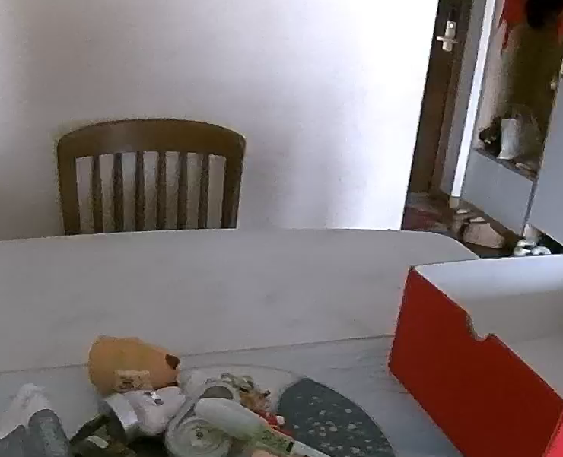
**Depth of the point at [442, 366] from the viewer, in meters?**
0.44 meters from the camera.

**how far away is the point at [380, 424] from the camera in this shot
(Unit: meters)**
It's roughly 0.45 meters from the lens.

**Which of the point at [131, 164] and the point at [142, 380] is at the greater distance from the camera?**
The point at [131, 164] lies farther out.

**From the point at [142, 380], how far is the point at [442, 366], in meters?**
Approximately 0.25 meters.

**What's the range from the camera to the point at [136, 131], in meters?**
Its depth is about 1.33 meters.

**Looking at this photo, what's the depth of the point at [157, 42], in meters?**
About 1.30 meters from the camera.

